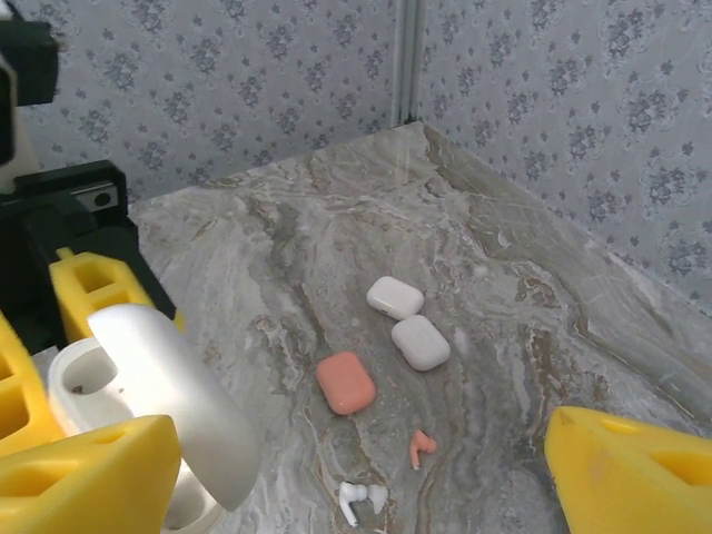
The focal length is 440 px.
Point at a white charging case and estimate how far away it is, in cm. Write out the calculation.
Location: (416, 336)
Edges: (404, 319), (437, 365)
Size in the image = sqrt((437 - 404)**2 + (365 - 319)**2) = 57 px
Physical size ~ 5.7 cm
Depth = focal length * physical size / size in the image = 440 * 5.7 / 57 = 44.0 cm
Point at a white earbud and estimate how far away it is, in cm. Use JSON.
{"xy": [349, 492], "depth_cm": 34.0}
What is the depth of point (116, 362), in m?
0.11
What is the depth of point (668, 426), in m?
0.39
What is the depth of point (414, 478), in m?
0.36
